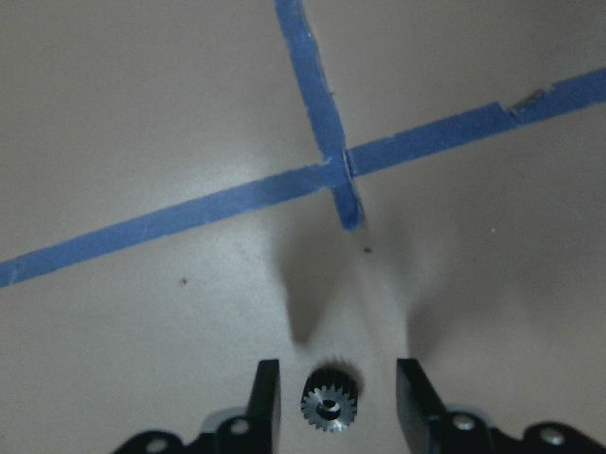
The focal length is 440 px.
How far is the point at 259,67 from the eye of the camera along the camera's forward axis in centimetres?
14.7

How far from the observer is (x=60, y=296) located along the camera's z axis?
18.1 cm

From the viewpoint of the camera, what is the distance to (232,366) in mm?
180

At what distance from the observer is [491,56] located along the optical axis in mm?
138

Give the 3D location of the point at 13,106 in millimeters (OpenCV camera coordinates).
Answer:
(-107, -45, 162)

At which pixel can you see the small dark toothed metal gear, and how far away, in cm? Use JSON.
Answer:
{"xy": [329, 402], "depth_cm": 17.1}

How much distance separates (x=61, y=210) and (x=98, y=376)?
0.243 ft

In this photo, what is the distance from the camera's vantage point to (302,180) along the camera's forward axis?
0.156 meters

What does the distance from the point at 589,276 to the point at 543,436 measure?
7.3 centimetres

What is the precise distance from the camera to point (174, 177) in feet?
0.529

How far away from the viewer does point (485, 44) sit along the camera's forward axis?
137 millimetres

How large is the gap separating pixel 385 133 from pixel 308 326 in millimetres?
78

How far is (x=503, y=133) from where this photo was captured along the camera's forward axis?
0.471ft

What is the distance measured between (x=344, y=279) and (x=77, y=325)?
0.374ft

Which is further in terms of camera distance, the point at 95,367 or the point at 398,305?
the point at 95,367

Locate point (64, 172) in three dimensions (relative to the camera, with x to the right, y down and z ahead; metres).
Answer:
(-0.091, -0.021, 0.166)

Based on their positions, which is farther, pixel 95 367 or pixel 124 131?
pixel 95 367
